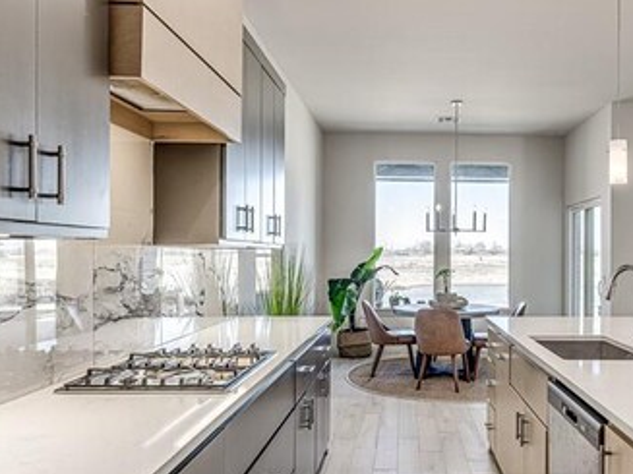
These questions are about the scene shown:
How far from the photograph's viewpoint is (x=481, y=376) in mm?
6417

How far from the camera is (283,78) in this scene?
575 cm

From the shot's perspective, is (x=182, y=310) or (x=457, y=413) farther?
(x=457, y=413)

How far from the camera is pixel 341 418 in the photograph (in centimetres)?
496

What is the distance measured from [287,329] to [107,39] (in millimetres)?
2133

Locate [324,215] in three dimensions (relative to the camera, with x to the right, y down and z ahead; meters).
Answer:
(0.15, -0.27, 8.31)

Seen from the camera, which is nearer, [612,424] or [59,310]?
[612,424]

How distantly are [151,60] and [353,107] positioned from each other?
17.3 ft

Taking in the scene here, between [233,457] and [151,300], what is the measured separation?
1.29 m

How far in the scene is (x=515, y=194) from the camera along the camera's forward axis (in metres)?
8.02

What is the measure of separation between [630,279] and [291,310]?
11.8 ft

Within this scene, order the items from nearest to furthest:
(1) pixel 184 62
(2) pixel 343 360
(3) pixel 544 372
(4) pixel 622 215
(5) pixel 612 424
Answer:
(5) pixel 612 424 < (1) pixel 184 62 < (3) pixel 544 372 < (4) pixel 622 215 < (2) pixel 343 360

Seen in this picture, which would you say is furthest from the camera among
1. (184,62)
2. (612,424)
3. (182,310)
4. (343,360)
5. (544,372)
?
(343,360)

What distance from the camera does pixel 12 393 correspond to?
1.90m

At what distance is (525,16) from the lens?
13.1 feet

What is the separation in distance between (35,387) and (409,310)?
4.85 meters

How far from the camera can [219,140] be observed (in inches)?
104

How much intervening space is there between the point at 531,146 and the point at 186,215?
20.8 ft

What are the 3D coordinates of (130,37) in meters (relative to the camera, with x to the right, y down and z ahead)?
(-0.45, -0.50, 1.69)

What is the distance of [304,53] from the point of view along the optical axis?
502 cm

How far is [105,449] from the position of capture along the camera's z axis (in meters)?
1.41

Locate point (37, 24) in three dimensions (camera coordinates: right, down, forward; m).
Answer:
(-0.55, -0.43, 1.40)

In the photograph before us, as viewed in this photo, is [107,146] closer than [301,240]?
Yes
